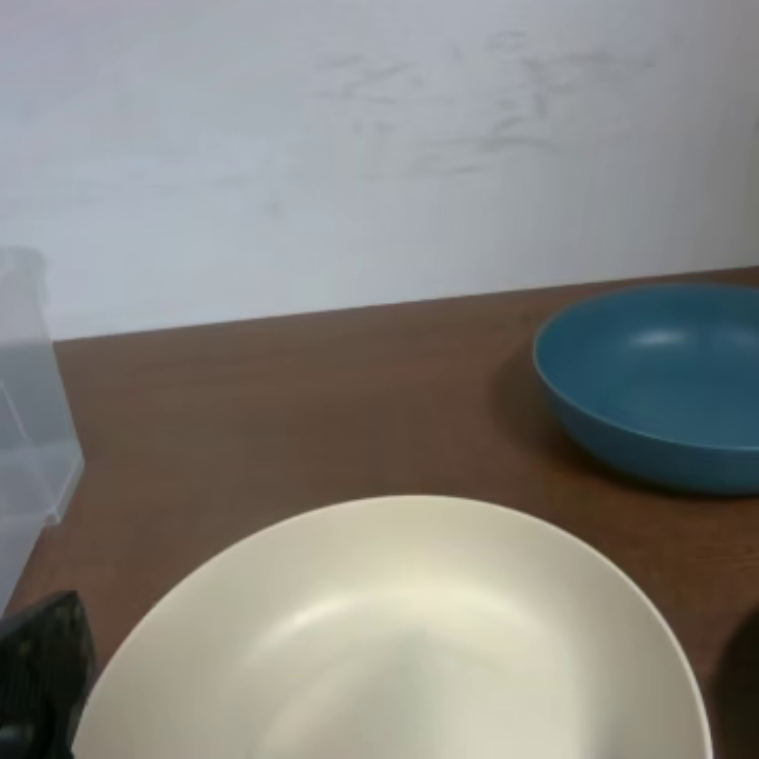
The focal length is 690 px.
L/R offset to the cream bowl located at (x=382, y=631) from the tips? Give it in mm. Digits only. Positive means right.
-17

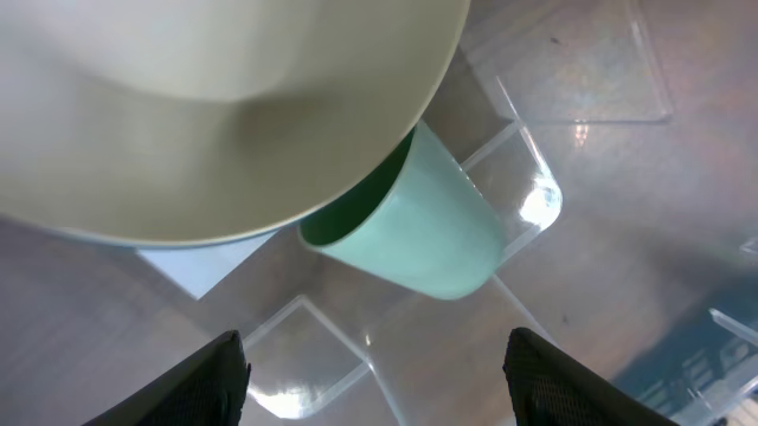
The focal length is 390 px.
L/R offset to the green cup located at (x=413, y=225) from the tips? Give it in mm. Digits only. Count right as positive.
14

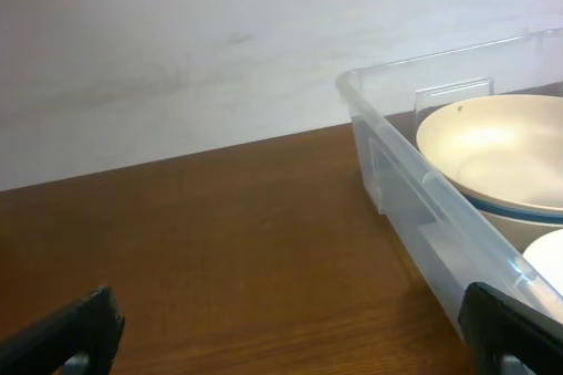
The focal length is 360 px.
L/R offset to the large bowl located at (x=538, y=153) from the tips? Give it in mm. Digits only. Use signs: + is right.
262

